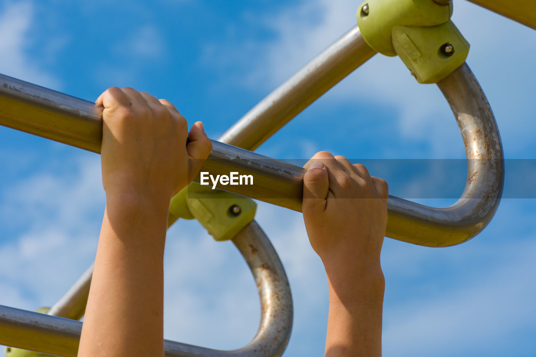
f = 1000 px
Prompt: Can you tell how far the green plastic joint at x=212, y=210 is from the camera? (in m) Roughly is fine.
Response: 0.96 metres

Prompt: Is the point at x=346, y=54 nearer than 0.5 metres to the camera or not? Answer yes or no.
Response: no

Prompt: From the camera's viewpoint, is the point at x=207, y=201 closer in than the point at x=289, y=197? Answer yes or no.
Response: no

